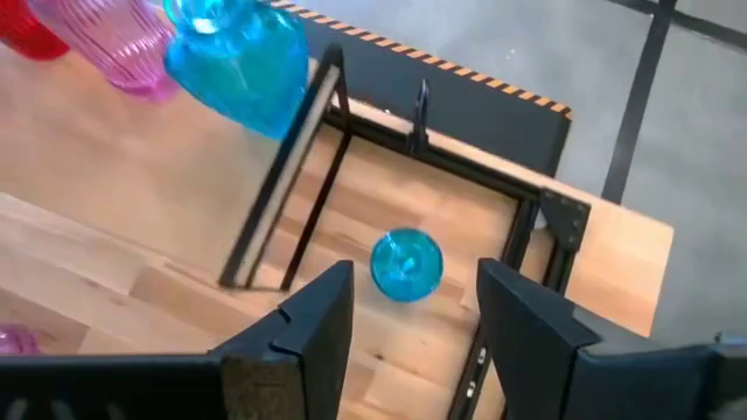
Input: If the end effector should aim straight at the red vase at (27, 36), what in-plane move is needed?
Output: left: 11.5 inches / up: 3.1 inches
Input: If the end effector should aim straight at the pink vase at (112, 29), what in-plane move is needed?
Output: left: 7.4 inches / up: 3.2 inches
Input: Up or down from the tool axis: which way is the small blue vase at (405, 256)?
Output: down
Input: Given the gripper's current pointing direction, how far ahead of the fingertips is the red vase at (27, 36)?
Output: 9.1 inches
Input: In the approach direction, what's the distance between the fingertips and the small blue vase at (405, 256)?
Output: 8.8 inches
